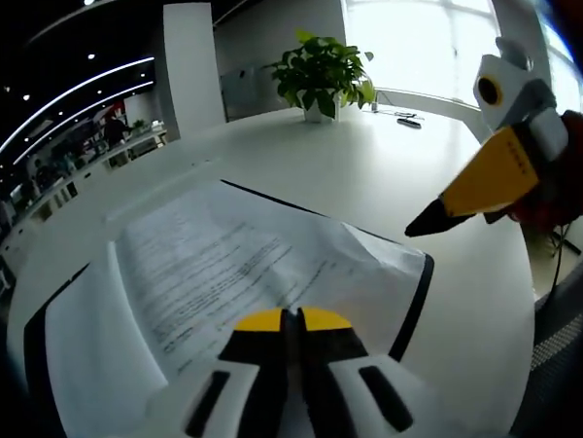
Query: Q: distance between the potted plant at (318, 75) and the printed page at (221, 265)?
Result: roughly 25.4 in
Query: Can you tell me whether point (348, 324) or the printed page at (221, 265) is closer to the camera?
Result: point (348, 324)
Query: Give me the difference in range between the potted plant at (318, 75) and point (257, 224), the first being farther.
Result: roughly 13.3 in
Query: Of the two, point (307, 175) and point (130, 251), which one is farther back?
Result: point (307, 175)
Query: checking depth order, point (364, 209) or point (204, 97) nearer the camera?
Result: point (364, 209)
Query: What's the distance to point (352, 226) from the camera position?
Result: roughly 7.1 in
